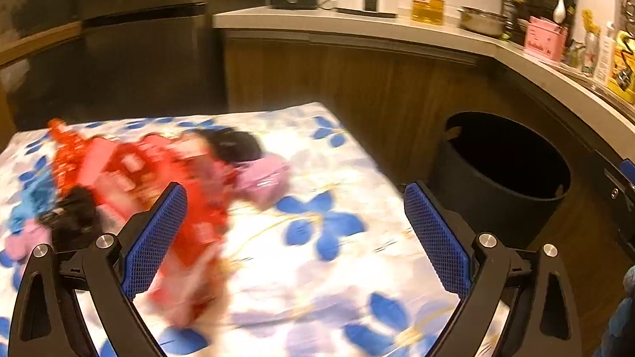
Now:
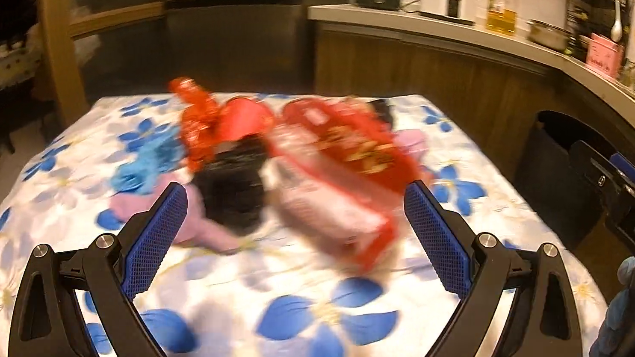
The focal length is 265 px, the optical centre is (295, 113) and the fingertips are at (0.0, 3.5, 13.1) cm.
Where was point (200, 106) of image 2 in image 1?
[70, 146]
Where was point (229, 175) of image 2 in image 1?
[62, 224]
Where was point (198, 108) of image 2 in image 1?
[68, 148]
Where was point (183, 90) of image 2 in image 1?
[57, 131]
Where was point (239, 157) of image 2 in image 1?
[69, 205]
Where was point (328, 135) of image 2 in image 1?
[142, 182]
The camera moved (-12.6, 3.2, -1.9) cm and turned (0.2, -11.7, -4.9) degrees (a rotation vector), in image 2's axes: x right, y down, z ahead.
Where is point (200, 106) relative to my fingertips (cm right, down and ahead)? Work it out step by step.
Match in image 1: (70, 146)
Lens distortion: too large to triangulate
Estimated depth ≈ 34.3 cm
Right of the camera ≈ -12.8 cm
Down from the camera ≈ -0.9 cm
From the fingertips = (right, down, depth) - fingertips = (-12.8, -0.9, 34.3) - (0.0, 3.5, 13.1) = (-12.8, -4.4, 21.2) cm
Between the fingers? no
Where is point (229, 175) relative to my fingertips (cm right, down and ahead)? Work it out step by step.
Match in image 1: (62, 224)
Lens distortion: too large to triangulate
Estimated depth ≈ 20.8 cm
Right of the camera ≈ -5.4 cm
Down from the camera ≈ 5.1 cm
From the fingertips = (right, down, depth) - fingertips = (-5.4, 5.1, 20.8) - (0.0, 3.5, 13.1) = (-5.4, 1.6, 7.7) cm
Between the fingers? no
